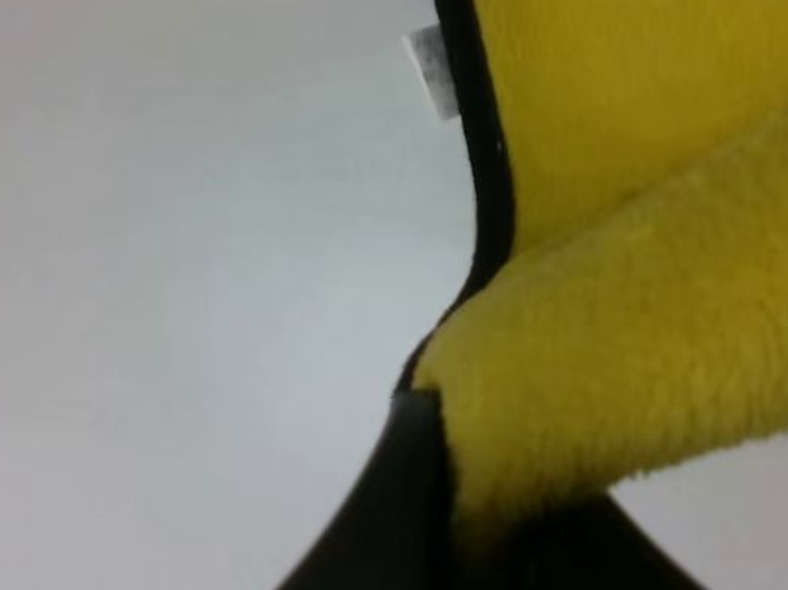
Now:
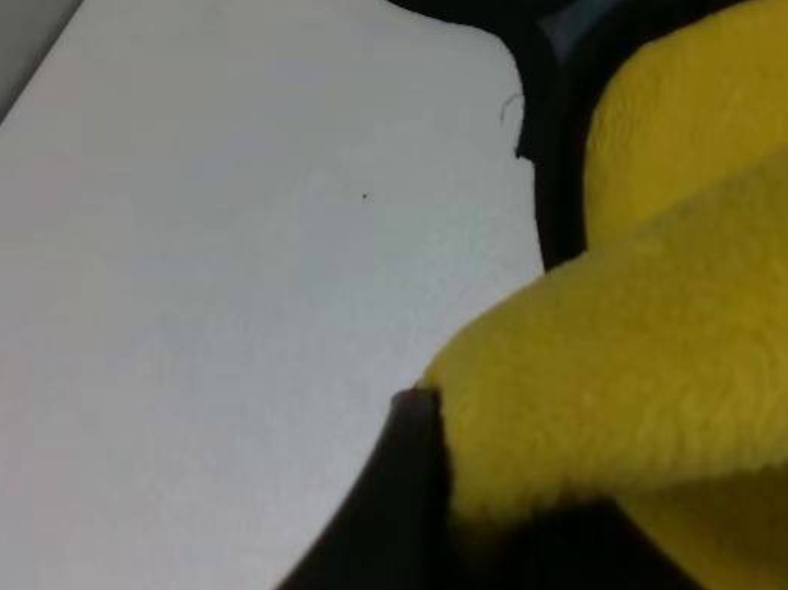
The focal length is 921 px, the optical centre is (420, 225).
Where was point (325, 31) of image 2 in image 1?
out of view
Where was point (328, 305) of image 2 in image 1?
out of view
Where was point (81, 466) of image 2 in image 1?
[33, 126]
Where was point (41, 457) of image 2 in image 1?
out of view
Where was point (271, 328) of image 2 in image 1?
[198, 0]
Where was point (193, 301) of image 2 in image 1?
out of view
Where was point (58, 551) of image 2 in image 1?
[15, 197]
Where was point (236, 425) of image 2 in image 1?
[169, 81]
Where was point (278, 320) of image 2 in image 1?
out of view
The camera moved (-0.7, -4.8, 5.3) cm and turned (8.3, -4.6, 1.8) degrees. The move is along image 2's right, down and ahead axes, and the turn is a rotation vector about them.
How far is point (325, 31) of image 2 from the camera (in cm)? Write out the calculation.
Same point in image 1: out of view, so can't triangulate
Depth ≈ 23.1 cm
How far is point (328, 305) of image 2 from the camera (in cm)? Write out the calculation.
Same point in image 1: out of view, so can't triangulate
Depth ≈ 21.5 cm
